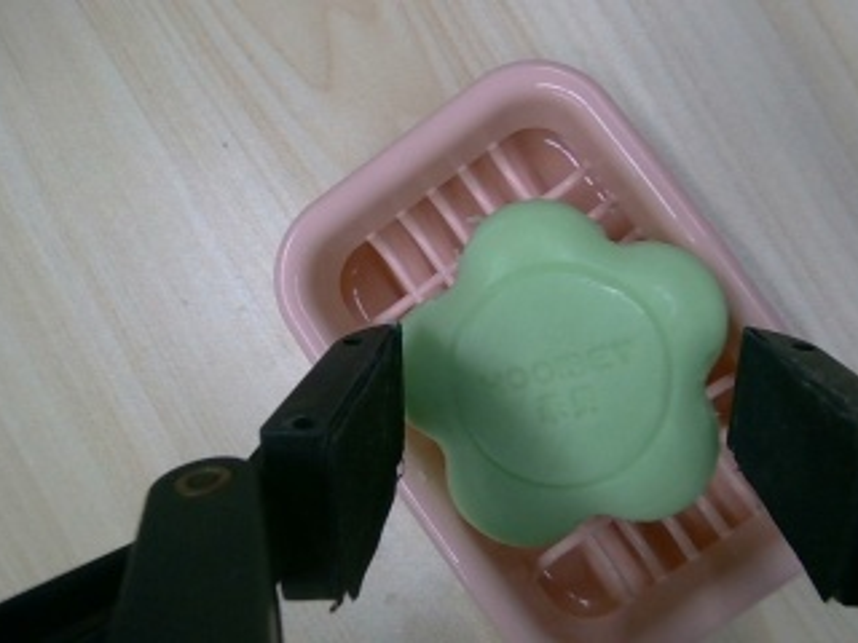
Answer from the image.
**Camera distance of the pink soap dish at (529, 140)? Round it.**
13 cm.

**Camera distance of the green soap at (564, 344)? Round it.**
8 cm.

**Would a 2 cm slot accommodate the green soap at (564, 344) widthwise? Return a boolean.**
False

